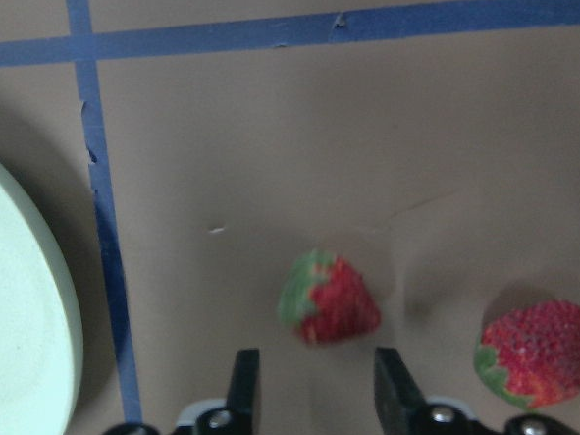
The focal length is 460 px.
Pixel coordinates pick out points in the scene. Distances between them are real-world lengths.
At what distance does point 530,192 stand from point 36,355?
0.213 metres

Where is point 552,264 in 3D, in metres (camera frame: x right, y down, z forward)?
(0.090, 0.016, 0.158)

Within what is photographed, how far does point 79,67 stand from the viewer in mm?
177

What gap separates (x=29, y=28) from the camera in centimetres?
17.8

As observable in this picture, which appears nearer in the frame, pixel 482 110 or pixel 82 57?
pixel 482 110

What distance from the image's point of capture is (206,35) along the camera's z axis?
0.536 feet

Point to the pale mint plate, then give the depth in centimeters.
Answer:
(7,318), 20.6 centimeters

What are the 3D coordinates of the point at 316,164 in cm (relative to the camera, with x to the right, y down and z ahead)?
(1.0, -1.9, 16.6)

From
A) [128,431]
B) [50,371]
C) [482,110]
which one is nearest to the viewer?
[128,431]

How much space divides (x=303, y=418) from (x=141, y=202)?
11.3 cm

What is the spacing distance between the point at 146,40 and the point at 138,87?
0.018 metres

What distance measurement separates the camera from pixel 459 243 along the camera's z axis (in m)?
0.162

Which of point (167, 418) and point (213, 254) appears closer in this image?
point (213, 254)

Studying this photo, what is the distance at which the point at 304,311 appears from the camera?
17.0 cm

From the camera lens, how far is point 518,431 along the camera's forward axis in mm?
104

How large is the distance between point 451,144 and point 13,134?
17.6cm

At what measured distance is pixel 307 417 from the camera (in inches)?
7.58

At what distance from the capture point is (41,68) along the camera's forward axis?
0.180 m
